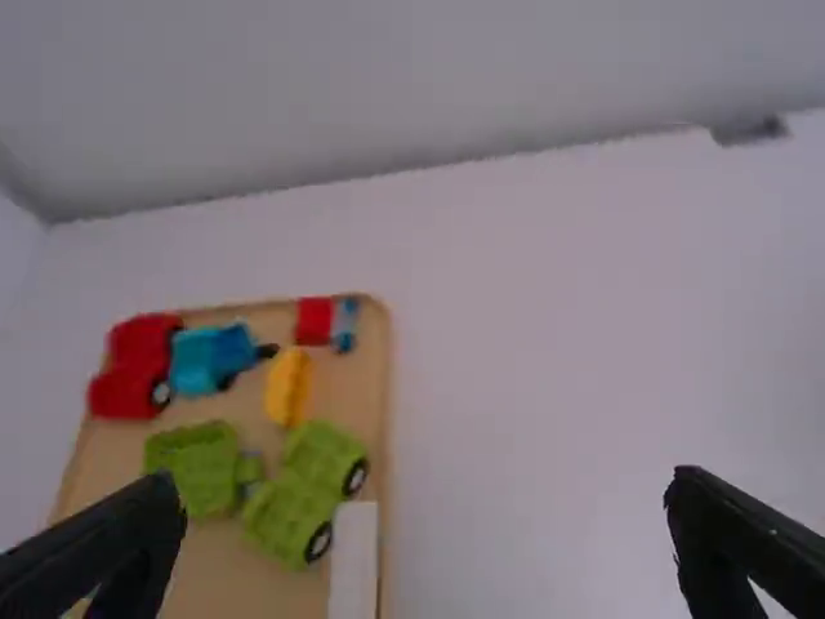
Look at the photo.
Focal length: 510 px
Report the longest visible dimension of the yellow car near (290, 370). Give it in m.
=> 0.062
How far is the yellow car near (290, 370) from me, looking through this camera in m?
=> 0.390
